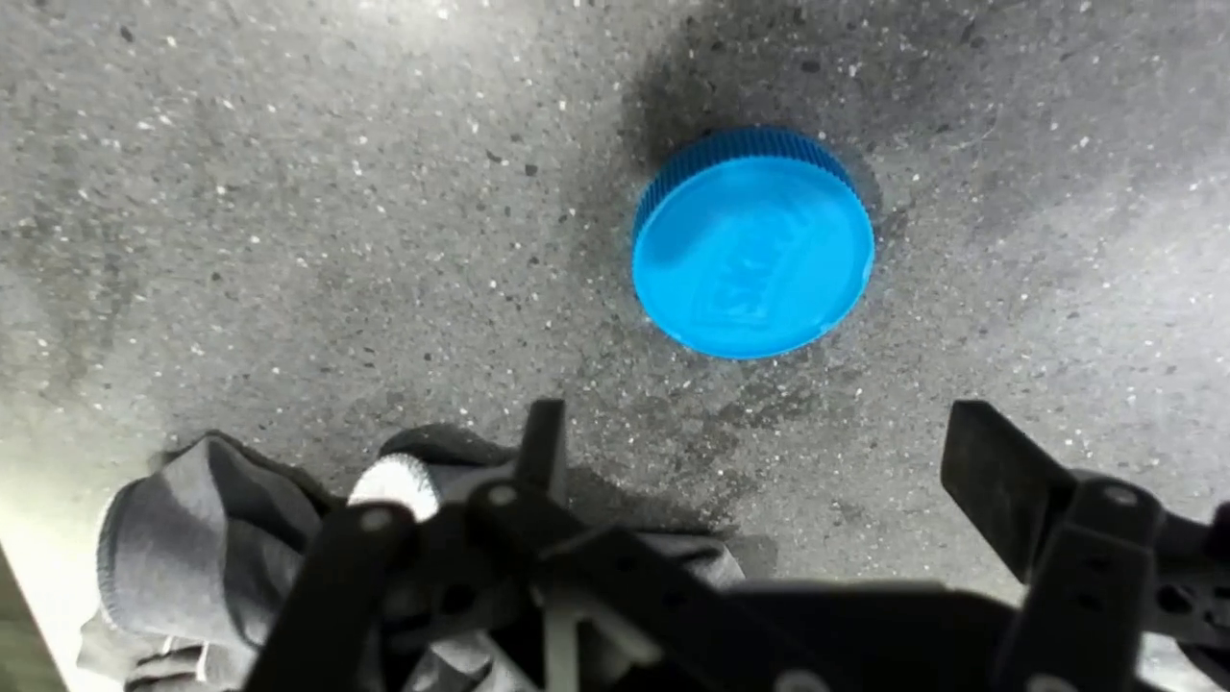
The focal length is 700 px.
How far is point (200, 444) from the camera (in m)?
0.285
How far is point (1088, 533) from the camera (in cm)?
9.8
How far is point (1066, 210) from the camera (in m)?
0.216
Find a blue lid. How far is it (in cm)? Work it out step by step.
Pixel: (754, 254)
Edge pixels: (631, 242), (874, 242)
Size in pixels = 874 - 631 = 243 px
Actual size ≈ 7.1 cm
Distance = focal length * actual size / size in pixels = 700 * 7.1 / 243 = 20.5 cm
